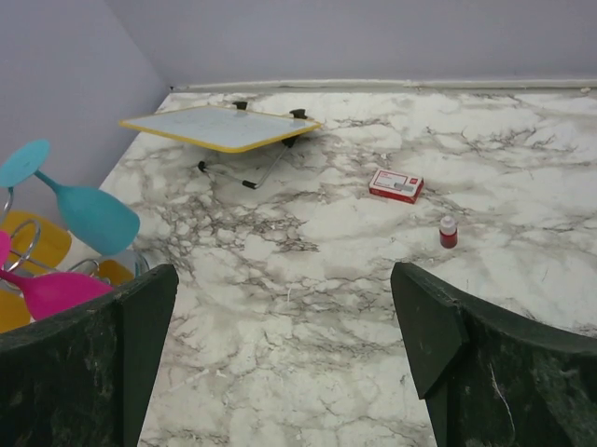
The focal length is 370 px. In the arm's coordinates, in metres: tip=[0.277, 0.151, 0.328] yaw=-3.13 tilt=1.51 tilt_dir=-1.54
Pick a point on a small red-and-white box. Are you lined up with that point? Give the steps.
Small red-and-white box: pixel (393, 185)
Going straight down, the gripper lands at: (389, 403)
Offset right in the image ~ 0.052 m
Offset up in the image ~ 0.277 m
Image right, in the arm's axes = (cos(yaw), sin(yaw)) = (cos(-3.13), sin(-3.13)) = (-1.000, -0.012)
Image up, in the arm's axes = (-sin(yaw), cos(yaw)) = (0.012, -1.000)
Move = offset right * image right + offset up * image up = 0.052 * (-1.000, -0.012) + 0.277 * (0.012, -1.000) = (-0.049, -0.278) m
New position = tip + move = (0.277, 0.151) + (-0.049, -0.278) = (0.228, -0.127) m
Distance to move = sqrt((-0.049)**2 + (-0.278)**2) = 0.282 m
Lined up (within 0.02 m)? 0.282 >= 0.02, so no
